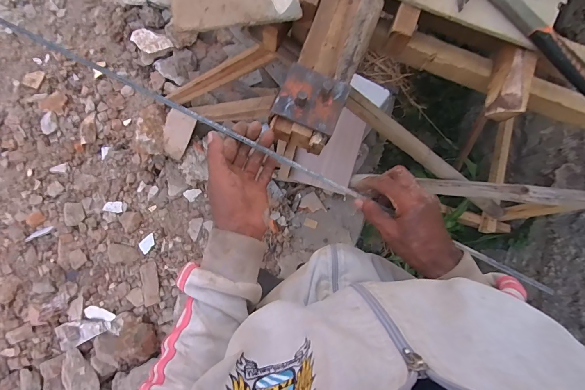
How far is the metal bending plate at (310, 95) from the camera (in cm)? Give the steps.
Edge pixels: (280, 87), (341, 112)
Actual size ≈ 9.7 cm
Size in the image = √((341 - 280)² + (112 - 87)²) = 66 px
Focal length ≈ 320 px
Distance = focal length · actual size / size in the image = 320 · 9.7 / 66 = 47.0 cm
